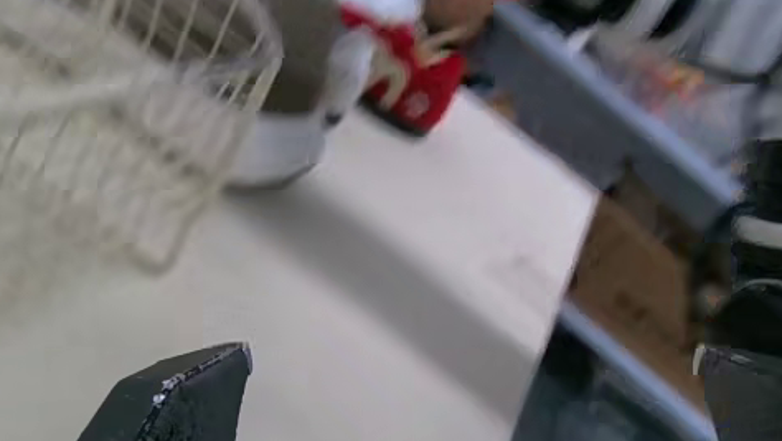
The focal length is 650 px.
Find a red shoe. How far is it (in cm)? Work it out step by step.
Position in the image: (416, 75)
Edges: (385, 120), (407, 25)
Span in the image = √((407 - 385)² + (120 - 25)²) = 98 px
True span ≈ 7.3 cm
Depth = focal length · true span / span in the image = 650 · 7.3 / 98 = 48.4 cm
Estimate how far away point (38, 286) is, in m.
0.24
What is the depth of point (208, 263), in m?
0.30
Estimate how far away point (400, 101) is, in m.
0.51
